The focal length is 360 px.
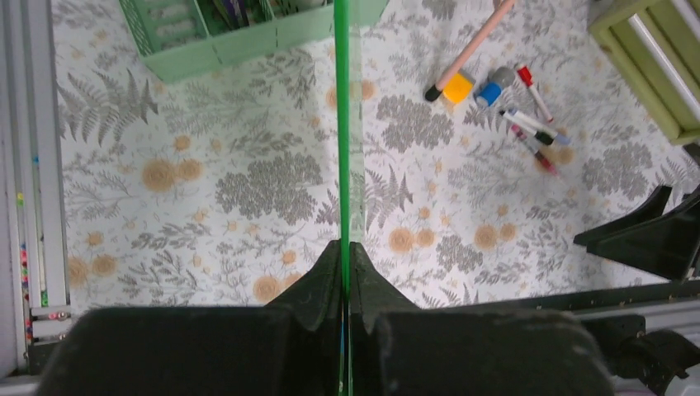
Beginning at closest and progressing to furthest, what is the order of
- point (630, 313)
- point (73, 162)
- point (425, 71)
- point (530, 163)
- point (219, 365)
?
1. point (219, 365)
2. point (73, 162)
3. point (425, 71)
4. point (530, 163)
5. point (630, 313)

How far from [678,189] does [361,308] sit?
0.850 meters

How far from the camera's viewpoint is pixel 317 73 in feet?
1.734

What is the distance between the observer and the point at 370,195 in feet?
1.799

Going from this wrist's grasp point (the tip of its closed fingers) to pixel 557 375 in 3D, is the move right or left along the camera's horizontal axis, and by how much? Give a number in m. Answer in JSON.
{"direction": "right", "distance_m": 0.020}

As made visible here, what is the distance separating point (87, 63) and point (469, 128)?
0.560 m

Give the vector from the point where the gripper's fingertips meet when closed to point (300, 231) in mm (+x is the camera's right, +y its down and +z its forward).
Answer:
(-75, 25, 380)

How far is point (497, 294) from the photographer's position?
1.950 ft

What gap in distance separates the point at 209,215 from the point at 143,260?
0.107 m

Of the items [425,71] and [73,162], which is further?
[425,71]

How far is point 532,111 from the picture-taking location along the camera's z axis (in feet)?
1.968

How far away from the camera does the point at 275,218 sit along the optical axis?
0.521m

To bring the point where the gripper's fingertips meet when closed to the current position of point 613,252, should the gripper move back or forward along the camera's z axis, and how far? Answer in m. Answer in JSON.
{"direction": "forward", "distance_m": 0.216}

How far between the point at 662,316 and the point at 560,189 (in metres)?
0.328

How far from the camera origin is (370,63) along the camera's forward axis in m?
0.544

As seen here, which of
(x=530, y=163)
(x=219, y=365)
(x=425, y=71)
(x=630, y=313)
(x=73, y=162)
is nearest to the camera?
(x=219, y=365)

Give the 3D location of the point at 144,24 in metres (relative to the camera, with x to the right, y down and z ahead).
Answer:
(-0.283, -0.242, 0.479)

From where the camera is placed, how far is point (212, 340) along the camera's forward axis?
32 millimetres

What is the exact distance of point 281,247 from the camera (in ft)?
1.721

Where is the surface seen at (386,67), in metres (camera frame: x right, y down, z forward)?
(0.054, -0.209, 0.549)

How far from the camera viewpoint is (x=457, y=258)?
579mm

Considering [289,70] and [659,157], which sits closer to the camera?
[289,70]

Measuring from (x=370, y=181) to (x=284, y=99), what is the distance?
17.6 cm

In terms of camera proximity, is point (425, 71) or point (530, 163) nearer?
point (425, 71)

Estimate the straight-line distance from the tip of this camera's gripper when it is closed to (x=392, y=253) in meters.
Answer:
0.418

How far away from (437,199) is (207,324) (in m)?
0.558

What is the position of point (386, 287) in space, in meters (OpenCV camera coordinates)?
(0.009, 0.022, 0.092)
